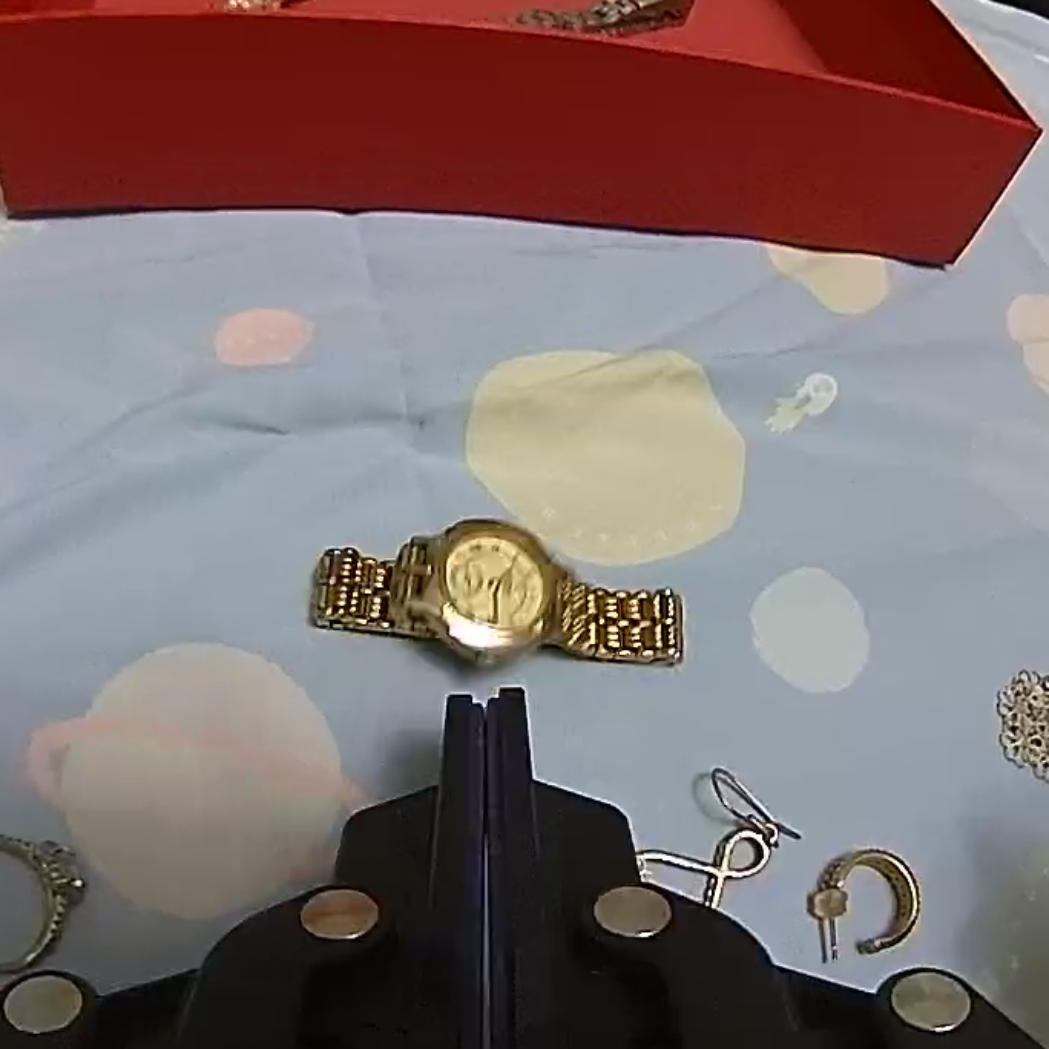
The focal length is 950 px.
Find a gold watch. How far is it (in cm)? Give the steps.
Pixel: (474, 585)
Endpoints: (312, 591), (675, 591)
Size in the image = 675 - 312 = 363 px
Real size ≈ 6.0 cm
Depth = focal length × real size / size in the image = 950 × 6.0 / 363 = 15.7 cm
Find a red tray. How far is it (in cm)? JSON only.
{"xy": [815, 108], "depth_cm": 18.5}
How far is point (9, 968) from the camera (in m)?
0.11
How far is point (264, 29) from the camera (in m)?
0.16
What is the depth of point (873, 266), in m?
0.23
